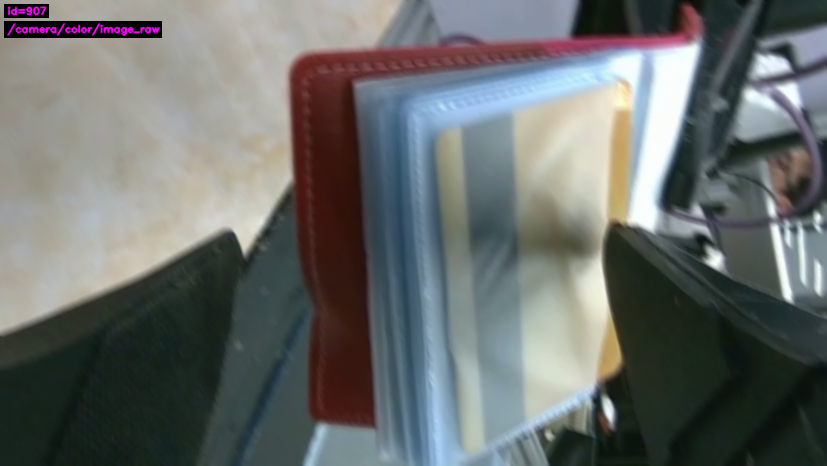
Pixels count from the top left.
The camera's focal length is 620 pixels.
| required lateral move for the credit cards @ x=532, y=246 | Right |
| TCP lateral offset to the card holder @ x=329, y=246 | Left 0.02 meters |
